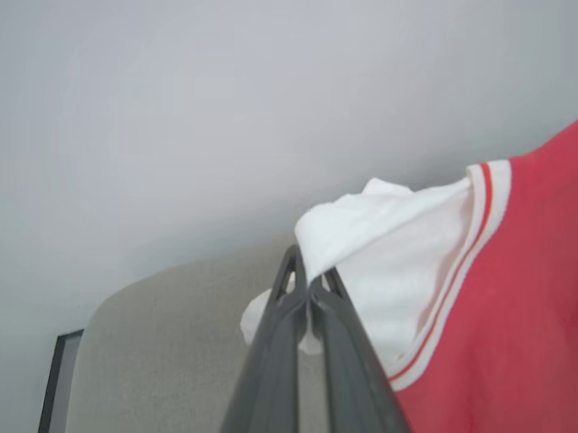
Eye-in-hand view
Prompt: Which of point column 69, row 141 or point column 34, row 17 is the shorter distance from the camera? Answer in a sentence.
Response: Between point column 69, row 141 and point column 34, row 17, the one closer to the camera is point column 34, row 17.

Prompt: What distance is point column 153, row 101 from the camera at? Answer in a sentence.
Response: Looking through the camera, point column 153, row 101 is about 373 millimetres away.

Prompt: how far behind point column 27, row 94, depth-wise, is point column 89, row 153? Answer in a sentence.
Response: Taking point column 27, row 94 as the reference, point column 89, row 153 is farther away by 77 millimetres.

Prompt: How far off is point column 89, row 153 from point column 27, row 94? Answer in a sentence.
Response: The actual distance between point column 27, row 94 and point column 89, row 153 is close to 97 millimetres.

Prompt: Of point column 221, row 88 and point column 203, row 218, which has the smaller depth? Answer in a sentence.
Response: The nearer to the camera, of point column 221, row 88 and point column 203, row 218, is point column 221, row 88.

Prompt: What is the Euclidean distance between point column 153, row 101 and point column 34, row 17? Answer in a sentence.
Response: The estimated distance from point column 34, row 17 to point column 153, row 101 is 131 millimetres.

